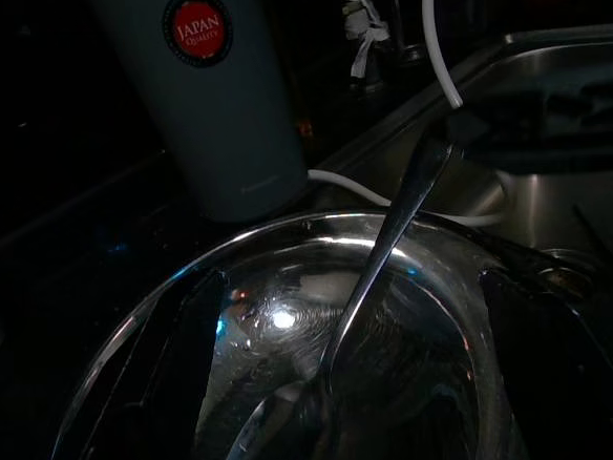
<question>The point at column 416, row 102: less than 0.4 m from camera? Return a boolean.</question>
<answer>false</answer>
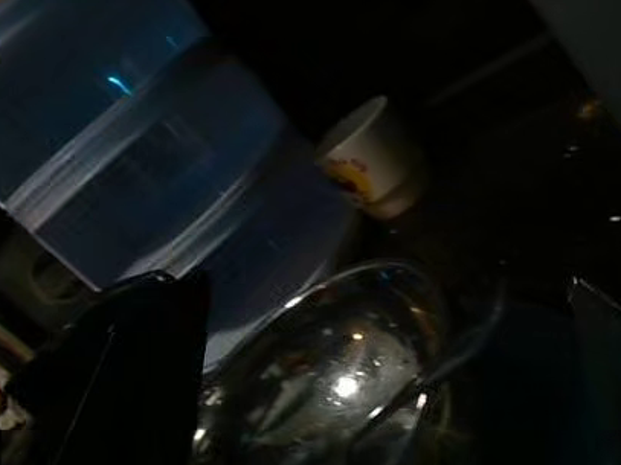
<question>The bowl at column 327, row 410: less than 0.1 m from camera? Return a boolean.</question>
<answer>false</answer>
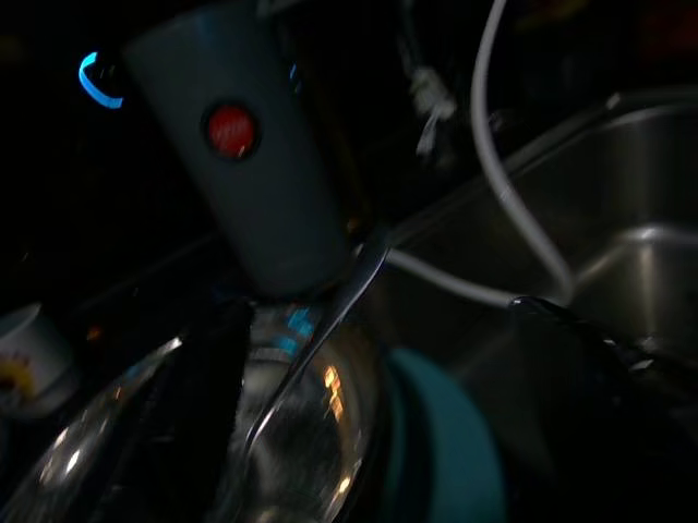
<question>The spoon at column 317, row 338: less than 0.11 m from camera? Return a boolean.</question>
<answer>false</answer>
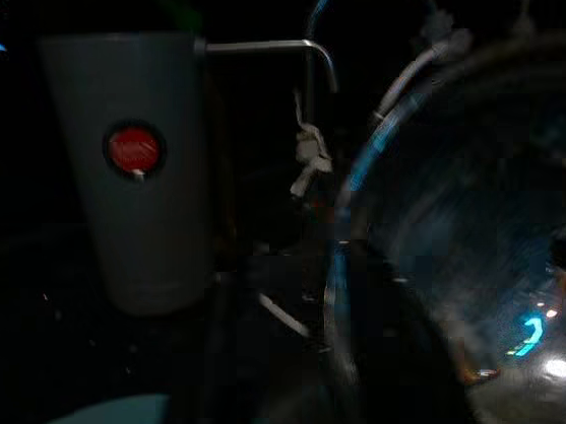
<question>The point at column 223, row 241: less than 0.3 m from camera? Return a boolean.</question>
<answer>false</answer>
